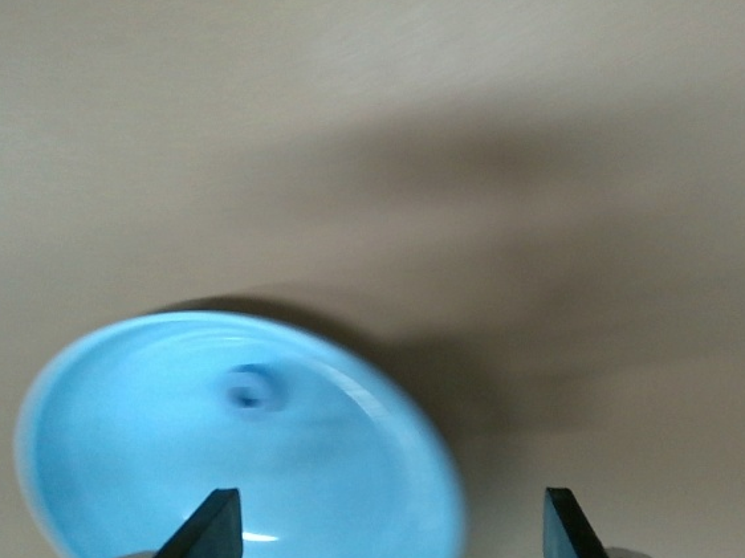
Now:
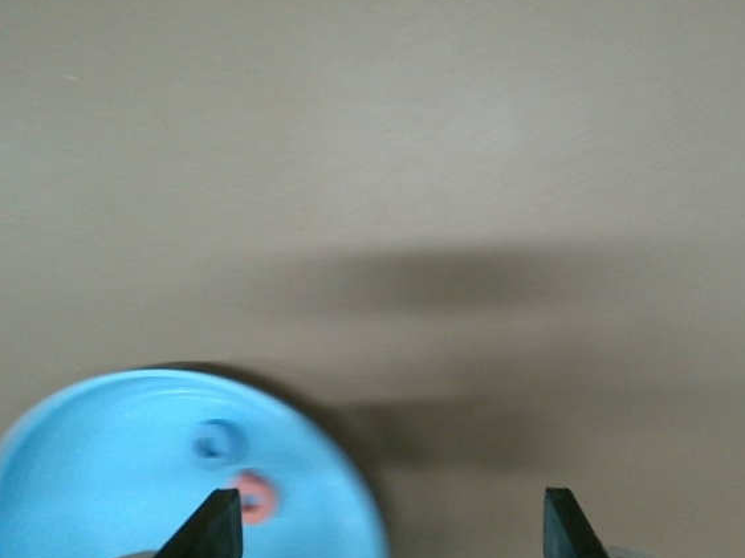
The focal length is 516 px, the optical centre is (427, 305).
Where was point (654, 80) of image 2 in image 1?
out of view
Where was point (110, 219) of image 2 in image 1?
[71, 144]
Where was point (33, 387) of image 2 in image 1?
[48, 353]
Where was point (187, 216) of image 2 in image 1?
[159, 125]
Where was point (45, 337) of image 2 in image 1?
[43, 297]
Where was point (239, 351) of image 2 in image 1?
[257, 283]
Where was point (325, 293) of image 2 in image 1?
[344, 196]
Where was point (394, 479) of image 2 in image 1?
[462, 406]
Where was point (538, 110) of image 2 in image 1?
out of view
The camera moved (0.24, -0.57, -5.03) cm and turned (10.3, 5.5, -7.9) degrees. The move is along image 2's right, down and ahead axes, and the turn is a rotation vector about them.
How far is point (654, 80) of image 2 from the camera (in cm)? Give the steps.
Match in image 1: out of view, so can't triangulate
Depth: about 22.4 cm
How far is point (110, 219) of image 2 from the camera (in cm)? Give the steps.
Match in image 1: (71, 144)
Lens distortion: small
Corrected for the turn = (71, 144) rotated by (-10.3, -5.5, 7.9) degrees = (33, 182)
Disparity in x = 33 - 110 = -77 px
Pixels from centre = 33 - 427 = -394 px
Depth = (focal length * move right - pixels from centre * move ahead) / disparity = (516 * 0.24 - (-394) * (-5.03)) / (-77) = (123.84 - 1981.82) / (-77) = -1857.98 / (-77) = 24.1 cm
